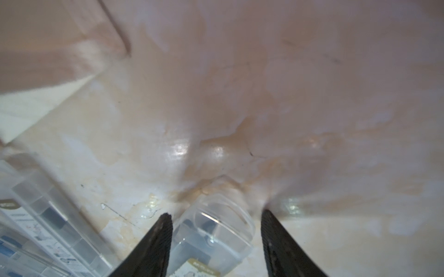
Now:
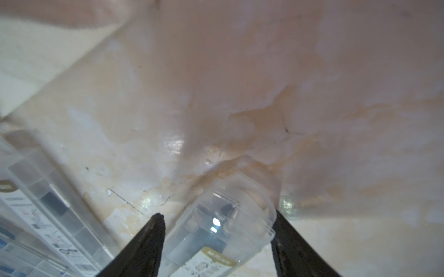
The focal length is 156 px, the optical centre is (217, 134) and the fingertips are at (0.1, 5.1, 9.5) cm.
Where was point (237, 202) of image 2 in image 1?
[218, 218]
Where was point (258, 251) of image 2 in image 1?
[239, 262]
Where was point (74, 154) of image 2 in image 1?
[70, 173]
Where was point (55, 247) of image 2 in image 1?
[56, 256]
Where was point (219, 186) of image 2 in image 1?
[202, 202]
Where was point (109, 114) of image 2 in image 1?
[97, 140]
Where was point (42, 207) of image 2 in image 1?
[42, 222]
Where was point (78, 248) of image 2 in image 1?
[76, 257]
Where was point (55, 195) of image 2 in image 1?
[54, 210]
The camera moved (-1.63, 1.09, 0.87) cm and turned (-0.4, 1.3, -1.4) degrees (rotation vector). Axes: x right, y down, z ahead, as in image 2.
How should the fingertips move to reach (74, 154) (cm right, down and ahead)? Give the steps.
In image 1: (70, 173)
Lens distortion: small
Corrected for the turn = (70, 173) rotated by (0.4, -1.3, 1.4) degrees = (63, 169)
Parallax in y = 169 - 154 = 15 px
Pixels from centre = 169 - 134 = 35 px
Depth = (focal length * move down - pixels from centre * move ahead) / parallax = (156 * 1.09 - 35 * 0.87) / 15 = (170.04 - 30.45) / 15 = 139.59 / 15 = 9.3 cm
Right of the camera = (x - centre x) * depth / focal length = (74 - 217) * 9.3 / 156 = -8.5 cm
Down from the camera = (y - centre y) * depth / focal length = (154 - 134) * 9.3 / 156 = 1.2 cm
From the fingertips = (right, down, depth) - fingertips = (-8.5, 1.2, 9.3) - (0.1, 5.1, 9.5) = (-8.6, -3.9, -0.2) cm
Is that point where the fingertips would close? no
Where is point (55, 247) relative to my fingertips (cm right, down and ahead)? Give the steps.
In image 1: (56, 256)
Lens distortion: small
Corrected for the turn = (56, 256) rotated by (0.4, -1.3, 1.4) degrees = (46, 253)
Parallax in x = 46 - 55 = -9 px, too small to triangulate
Estimated depth ≈ 12.8 cm
Right of the camera ≈ -13.3 cm
Down from the camera ≈ 8.7 cm
From the fingertips = (right, down, depth) - fingertips = (-13.3, 8.7, 12.8) - (0.1, 5.1, 9.5) = (-13.4, 3.6, 3.3) cm
Is that point where the fingertips would close? no
